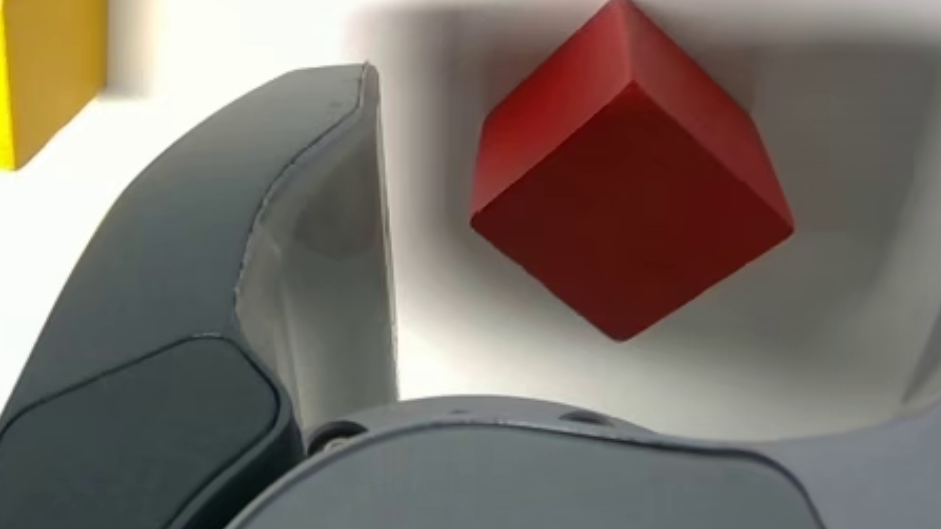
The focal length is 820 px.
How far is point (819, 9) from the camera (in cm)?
15.5
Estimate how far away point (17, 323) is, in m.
0.25
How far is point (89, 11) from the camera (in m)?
0.18
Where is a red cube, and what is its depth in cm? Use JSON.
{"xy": [624, 180], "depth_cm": 13.7}
